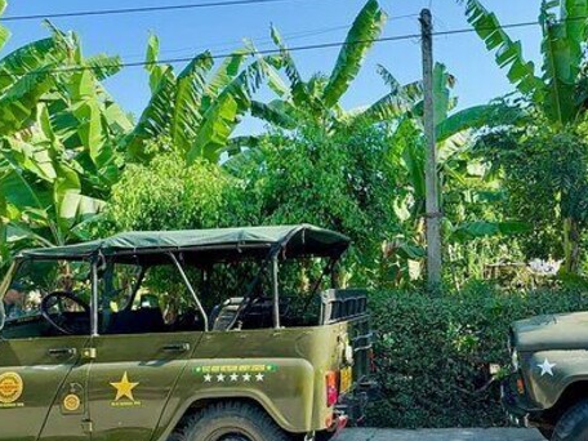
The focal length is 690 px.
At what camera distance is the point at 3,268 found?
12.0m

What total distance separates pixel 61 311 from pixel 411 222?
262 inches

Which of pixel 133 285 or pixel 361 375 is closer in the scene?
pixel 361 375

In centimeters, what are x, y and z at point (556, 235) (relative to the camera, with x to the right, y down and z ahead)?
(382, 21, 969)

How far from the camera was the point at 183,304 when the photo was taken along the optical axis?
29.3 ft

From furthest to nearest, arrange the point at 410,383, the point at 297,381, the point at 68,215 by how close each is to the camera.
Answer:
the point at 68,215 → the point at 410,383 → the point at 297,381

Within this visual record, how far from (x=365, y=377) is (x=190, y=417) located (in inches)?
73.6

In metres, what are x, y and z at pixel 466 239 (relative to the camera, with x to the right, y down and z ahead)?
(3.09, 0.33, 12.08)

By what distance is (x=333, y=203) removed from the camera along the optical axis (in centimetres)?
843

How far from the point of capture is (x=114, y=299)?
302 inches

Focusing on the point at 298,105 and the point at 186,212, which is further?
the point at 298,105

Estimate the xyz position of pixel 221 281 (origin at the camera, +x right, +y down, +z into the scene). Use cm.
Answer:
(-86, 74, 825)

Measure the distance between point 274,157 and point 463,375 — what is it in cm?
362

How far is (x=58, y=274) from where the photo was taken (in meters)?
11.2

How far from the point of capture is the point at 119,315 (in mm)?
6924

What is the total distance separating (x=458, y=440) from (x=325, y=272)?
226 centimetres

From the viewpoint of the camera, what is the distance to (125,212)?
28.7 ft

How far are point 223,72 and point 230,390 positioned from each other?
8415 mm

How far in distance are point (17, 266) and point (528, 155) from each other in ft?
20.6

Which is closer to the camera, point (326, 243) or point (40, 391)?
point (40, 391)

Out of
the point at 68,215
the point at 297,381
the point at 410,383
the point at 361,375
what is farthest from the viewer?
the point at 68,215

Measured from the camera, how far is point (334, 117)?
12.0m

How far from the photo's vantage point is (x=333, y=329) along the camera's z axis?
5.45 meters
